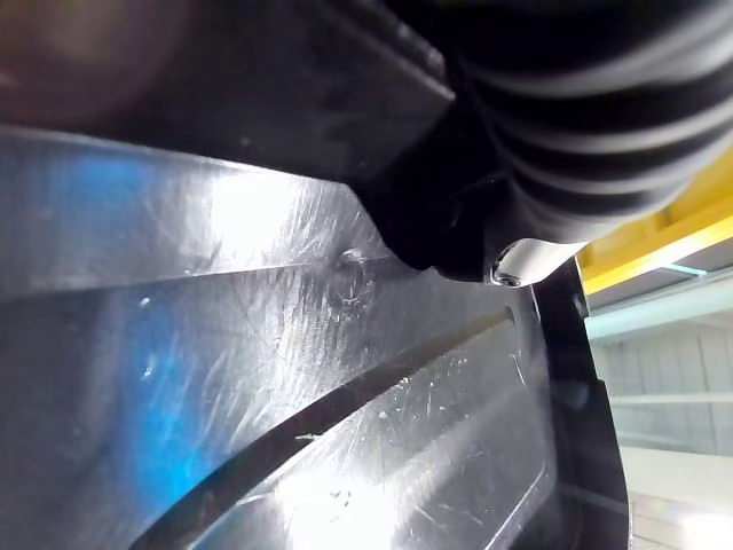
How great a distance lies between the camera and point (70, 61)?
6.5 centimetres

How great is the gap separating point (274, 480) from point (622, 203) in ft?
0.32

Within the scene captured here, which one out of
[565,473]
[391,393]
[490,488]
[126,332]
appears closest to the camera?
[126,332]

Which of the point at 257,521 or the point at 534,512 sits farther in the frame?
the point at 534,512

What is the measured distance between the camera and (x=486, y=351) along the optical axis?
14.1 centimetres

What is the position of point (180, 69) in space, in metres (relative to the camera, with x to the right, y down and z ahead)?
(-0.037, -0.042, 0.067)

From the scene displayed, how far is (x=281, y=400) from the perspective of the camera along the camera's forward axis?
0.08 metres

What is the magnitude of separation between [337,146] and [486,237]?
0.06 m

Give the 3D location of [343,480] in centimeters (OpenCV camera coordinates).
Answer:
(-0.8, 4.6, 8.3)

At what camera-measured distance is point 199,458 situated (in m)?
0.06

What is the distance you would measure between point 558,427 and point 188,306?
20.2cm

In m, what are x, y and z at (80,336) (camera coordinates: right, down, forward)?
(-0.046, 0.008, 0.055)

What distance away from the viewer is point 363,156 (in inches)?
3.71

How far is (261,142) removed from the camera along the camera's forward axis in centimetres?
7.4

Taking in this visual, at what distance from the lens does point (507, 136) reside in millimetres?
74

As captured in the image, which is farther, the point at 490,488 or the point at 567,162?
the point at 490,488

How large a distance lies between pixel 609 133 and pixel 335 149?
0.06 metres

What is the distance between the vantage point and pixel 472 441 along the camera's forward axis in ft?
0.41

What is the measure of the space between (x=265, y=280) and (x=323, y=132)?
0.121 ft

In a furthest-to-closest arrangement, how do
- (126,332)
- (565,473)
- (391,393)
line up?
(565,473) > (391,393) > (126,332)

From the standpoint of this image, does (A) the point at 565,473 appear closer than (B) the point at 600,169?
No

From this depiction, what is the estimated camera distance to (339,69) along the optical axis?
0.09 meters

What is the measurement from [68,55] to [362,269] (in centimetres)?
7.2
